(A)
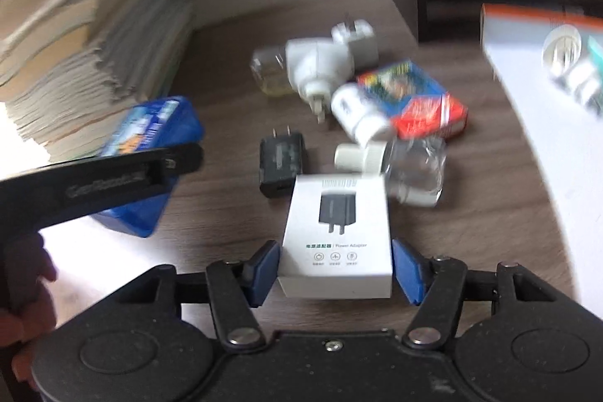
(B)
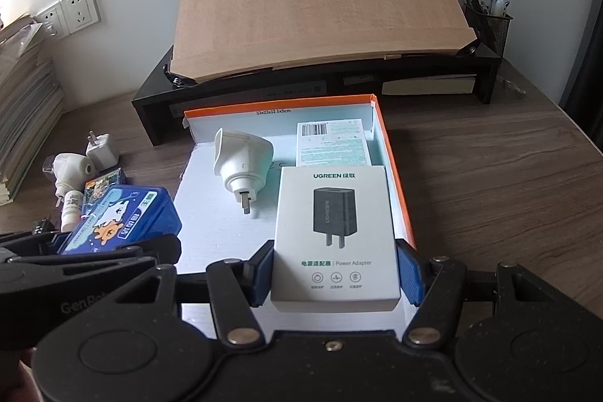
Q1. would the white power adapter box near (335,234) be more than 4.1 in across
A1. No

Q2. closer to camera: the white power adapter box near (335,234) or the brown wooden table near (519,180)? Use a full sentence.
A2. In the comparison between the white power adapter box near (335,234) and the brown wooden table near (519,180), the closer to the camera is the white power adapter box.

